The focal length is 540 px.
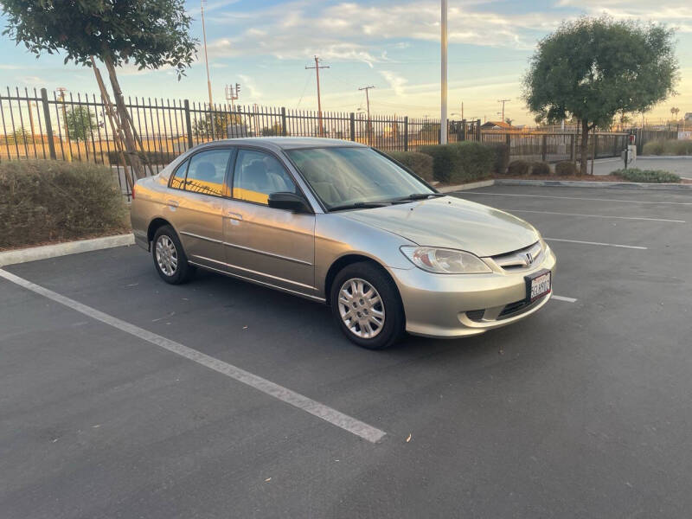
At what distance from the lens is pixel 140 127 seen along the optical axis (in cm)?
1120

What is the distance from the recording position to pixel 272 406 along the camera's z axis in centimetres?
337

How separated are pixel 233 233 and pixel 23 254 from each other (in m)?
3.95

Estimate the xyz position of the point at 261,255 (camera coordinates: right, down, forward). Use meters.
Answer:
(-0.76, -0.04, 4.86)

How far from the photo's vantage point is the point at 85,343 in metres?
4.43

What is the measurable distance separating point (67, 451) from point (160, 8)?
28.7 ft

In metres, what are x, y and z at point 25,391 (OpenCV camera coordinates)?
(-2.15, 0.88, 3.60)

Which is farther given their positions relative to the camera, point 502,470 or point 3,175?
point 3,175

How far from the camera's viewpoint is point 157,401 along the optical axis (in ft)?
11.3

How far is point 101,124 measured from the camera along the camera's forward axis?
40.6ft

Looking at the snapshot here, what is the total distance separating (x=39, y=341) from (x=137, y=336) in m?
0.79

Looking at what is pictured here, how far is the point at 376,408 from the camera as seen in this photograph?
10.9ft

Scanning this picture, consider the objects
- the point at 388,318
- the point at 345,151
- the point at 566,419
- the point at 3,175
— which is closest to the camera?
the point at 566,419

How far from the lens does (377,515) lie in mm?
2385

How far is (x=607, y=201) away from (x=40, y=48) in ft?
42.2

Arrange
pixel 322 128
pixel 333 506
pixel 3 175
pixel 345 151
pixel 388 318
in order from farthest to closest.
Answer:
pixel 322 128 → pixel 3 175 → pixel 345 151 → pixel 388 318 → pixel 333 506

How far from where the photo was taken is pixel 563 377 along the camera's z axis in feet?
12.2

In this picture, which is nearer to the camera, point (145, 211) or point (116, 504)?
point (116, 504)

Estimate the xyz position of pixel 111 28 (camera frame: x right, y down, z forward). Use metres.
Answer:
(-4.04, -3.96, 9.23)

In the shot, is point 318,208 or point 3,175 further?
point 3,175

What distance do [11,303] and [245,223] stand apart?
8.91ft

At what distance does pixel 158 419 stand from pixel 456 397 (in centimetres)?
185

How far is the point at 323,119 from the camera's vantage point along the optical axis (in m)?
15.0
